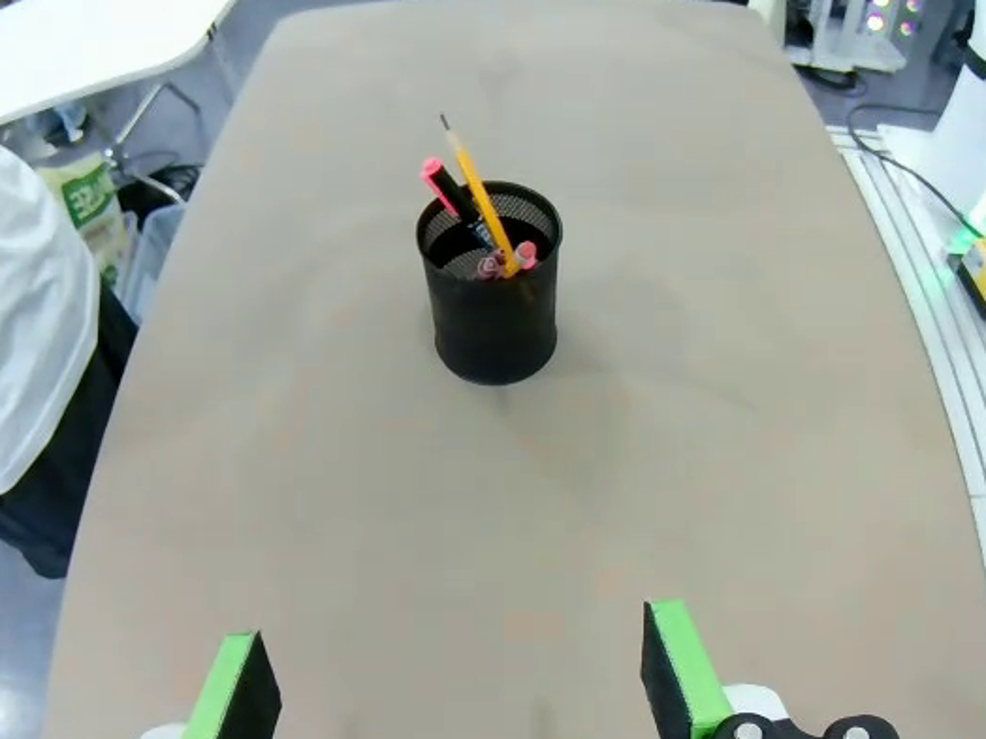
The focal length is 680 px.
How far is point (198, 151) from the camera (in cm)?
217.2
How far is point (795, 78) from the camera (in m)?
0.585
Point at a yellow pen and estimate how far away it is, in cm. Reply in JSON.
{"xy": [478, 194], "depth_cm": 36.2}
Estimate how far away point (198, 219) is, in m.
0.554
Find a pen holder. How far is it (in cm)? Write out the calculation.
Pixel: (495, 326)
Endpoints: (430, 295), (556, 272)
Size in the image = √((556 − 430)² + (295 − 272)²) = 128 px
Actual size ≈ 7.2 cm
Depth = focal length × actual size ÷ size in the image = 680 × 7.2 ÷ 128 = 38.2 cm
